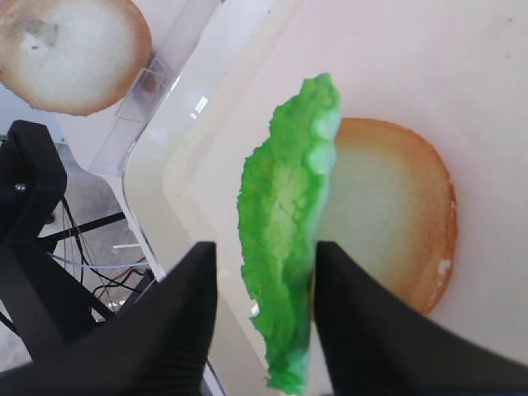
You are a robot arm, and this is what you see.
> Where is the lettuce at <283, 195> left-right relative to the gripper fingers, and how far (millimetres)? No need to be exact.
right by 6 mm
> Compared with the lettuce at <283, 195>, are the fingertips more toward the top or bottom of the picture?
bottom
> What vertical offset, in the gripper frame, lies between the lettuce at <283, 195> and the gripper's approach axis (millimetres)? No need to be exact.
up by 20 mm
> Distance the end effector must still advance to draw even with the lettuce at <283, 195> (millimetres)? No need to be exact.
9 mm
